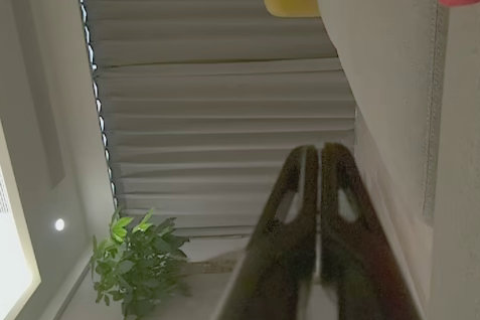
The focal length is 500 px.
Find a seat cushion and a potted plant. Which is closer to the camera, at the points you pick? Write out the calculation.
Seat cushion: pixel (401, 16), depth: about 63.6 cm
Potted plant: pixel (137, 258), depth: about 340.7 cm
Depths: 63.6 < 340.7
Closer to the camera: seat cushion
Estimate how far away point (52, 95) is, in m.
3.851
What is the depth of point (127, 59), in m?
3.835
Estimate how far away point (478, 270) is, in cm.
30.5
